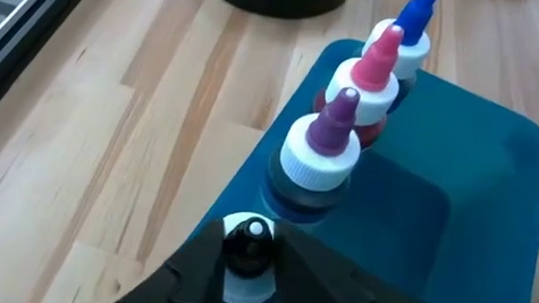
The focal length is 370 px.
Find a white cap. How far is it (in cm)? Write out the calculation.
Pixel: (317, 171)
Edge pixels: (286, 139), (351, 171)
Apparent span = sqrt((351 - 286)^2 + (171 - 139)^2) = 72 px
Real span: about 2.7 cm
Distance = focal length * real span / apparent span = 370 * 2.7 / 72 = 13.9 cm
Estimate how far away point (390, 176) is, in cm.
24.5
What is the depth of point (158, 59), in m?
0.28
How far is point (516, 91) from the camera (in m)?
0.30
